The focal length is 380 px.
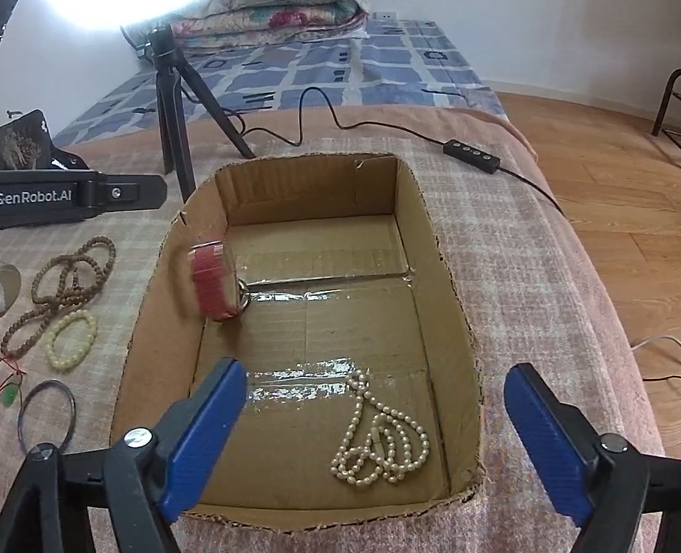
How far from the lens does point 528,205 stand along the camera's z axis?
0.337 meters

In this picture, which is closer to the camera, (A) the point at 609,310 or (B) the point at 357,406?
(B) the point at 357,406

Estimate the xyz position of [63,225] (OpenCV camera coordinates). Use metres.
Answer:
(-0.353, -0.059, 0.379)

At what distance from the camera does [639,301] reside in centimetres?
62.7

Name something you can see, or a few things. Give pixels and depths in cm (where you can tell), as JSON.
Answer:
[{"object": "cardboard box", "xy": [433, 226]}, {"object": "metal bangle", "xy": [46, 415]}, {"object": "checked blanket", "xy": [522, 275], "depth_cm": 27.6}, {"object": "wooden bead strand", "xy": [63, 281]}, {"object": "pearl necklace", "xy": [381, 440]}, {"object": "pale bead bracelet", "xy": [73, 339]}]

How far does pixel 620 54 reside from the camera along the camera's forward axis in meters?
1.148

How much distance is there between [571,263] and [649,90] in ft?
6.080

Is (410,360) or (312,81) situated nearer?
(410,360)

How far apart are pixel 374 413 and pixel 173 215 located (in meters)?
0.295

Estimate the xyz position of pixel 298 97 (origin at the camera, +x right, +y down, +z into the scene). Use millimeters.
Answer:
(-78, -313, 607)

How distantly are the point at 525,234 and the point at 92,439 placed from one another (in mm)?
389

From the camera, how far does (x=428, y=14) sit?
4.060 ft

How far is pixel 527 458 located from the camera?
18.3cm

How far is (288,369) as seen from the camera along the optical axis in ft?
0.765

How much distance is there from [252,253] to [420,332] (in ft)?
0.497

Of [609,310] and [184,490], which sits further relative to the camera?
[609,310]

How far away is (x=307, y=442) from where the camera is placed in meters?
0.198

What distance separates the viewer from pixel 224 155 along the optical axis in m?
0.450
